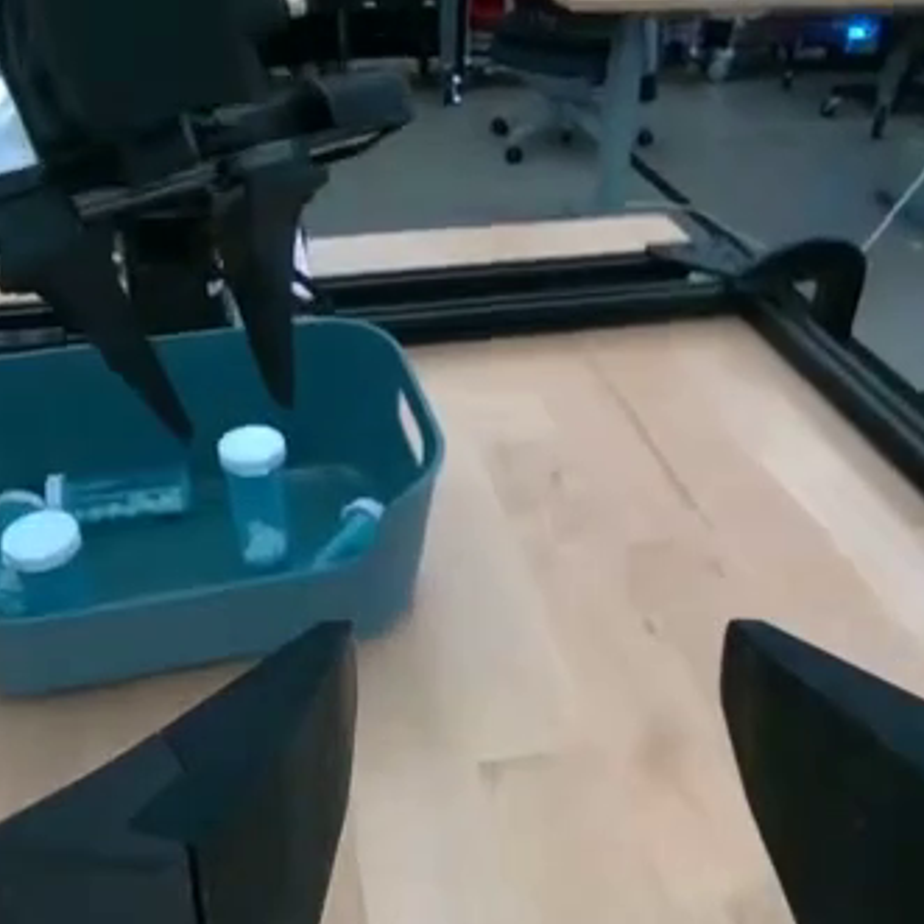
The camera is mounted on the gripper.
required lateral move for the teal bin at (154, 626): left
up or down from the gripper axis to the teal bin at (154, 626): down
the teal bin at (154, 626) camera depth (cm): 32.4
